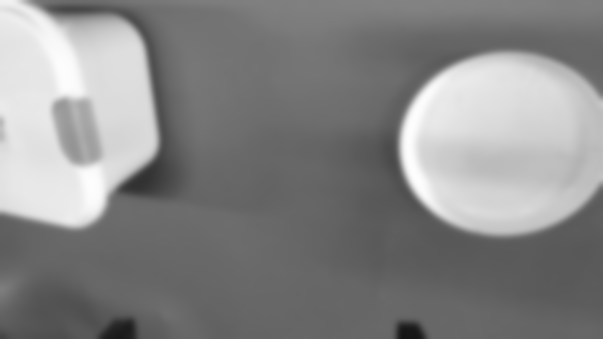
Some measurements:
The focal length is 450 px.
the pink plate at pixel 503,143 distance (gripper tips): 13.7 inches
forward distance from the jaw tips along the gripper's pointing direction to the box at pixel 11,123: 11.8 inches
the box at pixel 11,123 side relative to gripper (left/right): Left
